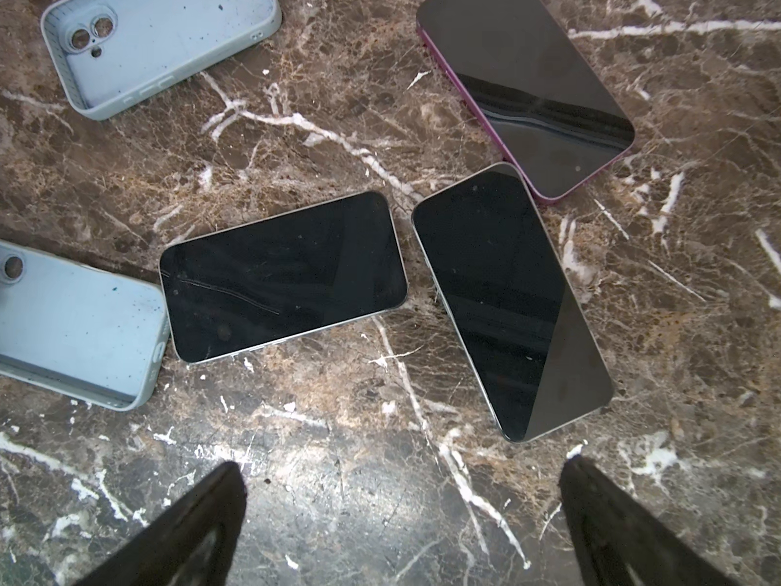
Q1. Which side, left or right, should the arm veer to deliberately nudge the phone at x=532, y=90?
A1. Right

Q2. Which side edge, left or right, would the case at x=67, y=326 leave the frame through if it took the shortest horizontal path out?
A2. Left

